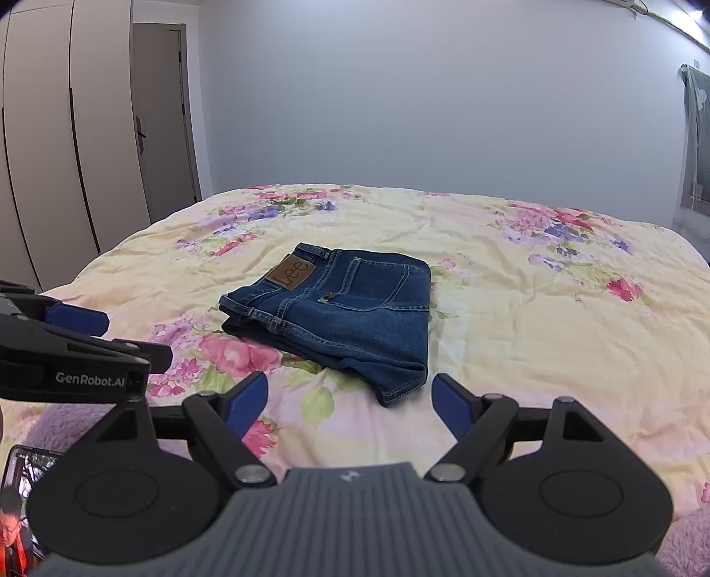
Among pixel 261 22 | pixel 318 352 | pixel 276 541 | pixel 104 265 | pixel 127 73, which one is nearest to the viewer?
pixel 276 541

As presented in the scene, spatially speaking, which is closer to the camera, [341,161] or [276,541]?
[276,541]

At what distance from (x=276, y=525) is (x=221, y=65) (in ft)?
10.744

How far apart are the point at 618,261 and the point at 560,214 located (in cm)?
34.1

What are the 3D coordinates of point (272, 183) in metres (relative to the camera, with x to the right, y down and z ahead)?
(-0.666, -0.968, 2.669)

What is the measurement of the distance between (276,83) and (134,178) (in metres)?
1.338

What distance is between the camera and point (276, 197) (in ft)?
3.456

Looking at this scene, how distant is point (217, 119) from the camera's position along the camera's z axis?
258.2cm

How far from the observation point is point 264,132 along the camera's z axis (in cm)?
245.8

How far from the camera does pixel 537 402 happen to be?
317mm

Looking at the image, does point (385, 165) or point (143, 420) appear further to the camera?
point (385, 165)

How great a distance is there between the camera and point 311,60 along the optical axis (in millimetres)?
2002

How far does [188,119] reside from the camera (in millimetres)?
2483

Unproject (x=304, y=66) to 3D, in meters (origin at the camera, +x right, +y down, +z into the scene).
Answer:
(-0.353, -1.733, 2.050)

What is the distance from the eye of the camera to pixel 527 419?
8.1cm

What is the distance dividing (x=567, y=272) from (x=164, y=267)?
81.2 cm

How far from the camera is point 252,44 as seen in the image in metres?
2.076

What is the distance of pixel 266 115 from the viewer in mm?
2375

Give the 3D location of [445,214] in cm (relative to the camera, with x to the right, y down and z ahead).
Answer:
(25.5, -22.4, 85.8)

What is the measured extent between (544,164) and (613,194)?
526 mm

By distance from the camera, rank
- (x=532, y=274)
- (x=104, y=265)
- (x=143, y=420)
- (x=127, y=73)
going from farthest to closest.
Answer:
1. (x=127, y=73)
2. (x=104, y=265)
3. (x=532, y=274)
4. (x=143, y=420)

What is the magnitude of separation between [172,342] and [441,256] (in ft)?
1.622

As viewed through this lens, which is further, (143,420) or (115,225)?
(115,225)
